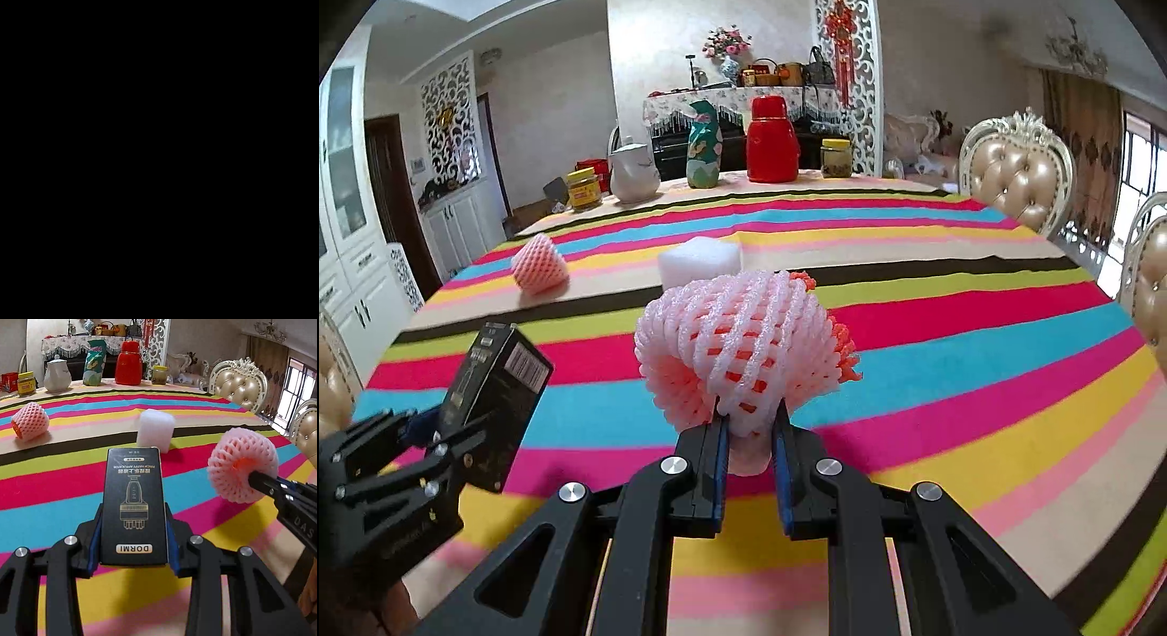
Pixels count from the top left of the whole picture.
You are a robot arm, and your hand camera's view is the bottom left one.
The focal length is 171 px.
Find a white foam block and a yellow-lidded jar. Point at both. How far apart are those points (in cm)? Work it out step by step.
White foam block: at (155, 430), depth ≈ 28.1 cm
Yellow-lidded jar: at (25, 384), depth ≈ 57.3 cm
Offset in the image plane ≈ 59.4 cm
Depth offset = 57.3 - 28.1 = 29.2 cm
Distance = √(offset in the image plane² + depth offset²) = √(59.4² + 29.2²) = 66.2 cm
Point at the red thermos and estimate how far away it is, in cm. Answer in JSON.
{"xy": [129, 363], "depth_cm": 72.5}
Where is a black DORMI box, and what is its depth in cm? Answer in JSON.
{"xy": [134, 500], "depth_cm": 10.4}
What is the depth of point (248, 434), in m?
0.147
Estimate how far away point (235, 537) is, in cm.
17.5
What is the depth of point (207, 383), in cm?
322.7
